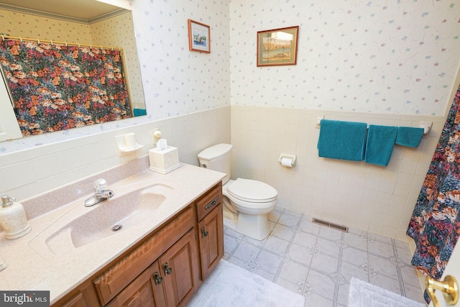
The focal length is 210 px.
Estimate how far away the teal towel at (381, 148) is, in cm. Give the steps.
Edge pixels: (384, 125), (377, 165)
Real size ≈ 32.5 cm
Size in pixels = sqrt((384 - 377)^2 + (165 - 125)^2) = 41 px
Depth = focal length * real size / size in pixels = 210 * 32.5 / 41 = 166.5 cm
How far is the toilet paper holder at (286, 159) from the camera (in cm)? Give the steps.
Edge pixels: (278, 160), (296, 160)
Real size ≈ 18.2 cm
Size in pixels = 296 - 278 = 18 px
Depth = focal length * real size / size in pixels = 210 * 18.2 / 18 = 212.3 cm
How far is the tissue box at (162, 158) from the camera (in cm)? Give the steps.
Edge pixels: (148, 160), (179, 160)
Real size ≈ 20.9 cm
Size in pixels = 179 - 148 = 31 px
Depth = focal length * real size / size in pixels = 210 * 20.9 / 31 = 141.6 cm
